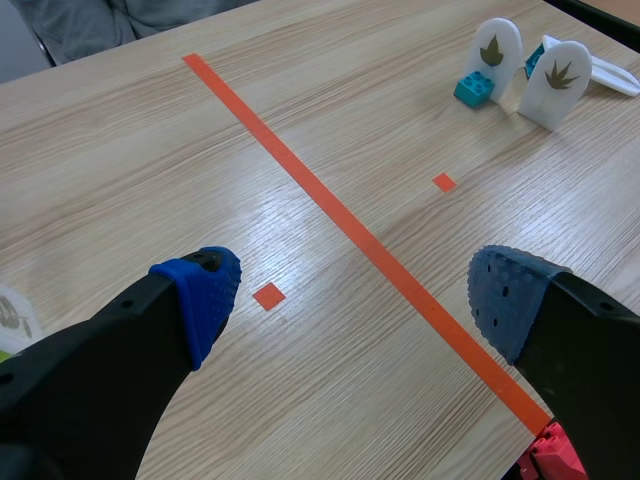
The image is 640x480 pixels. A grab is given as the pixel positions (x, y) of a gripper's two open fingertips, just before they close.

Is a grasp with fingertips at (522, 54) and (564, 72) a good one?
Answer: No

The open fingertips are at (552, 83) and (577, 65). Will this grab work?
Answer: Yes

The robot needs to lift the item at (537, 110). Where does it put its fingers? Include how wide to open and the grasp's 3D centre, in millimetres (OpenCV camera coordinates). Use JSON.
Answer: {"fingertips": [[523, 57], [602, 87]], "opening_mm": 86, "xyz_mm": [254, -188, 414]}

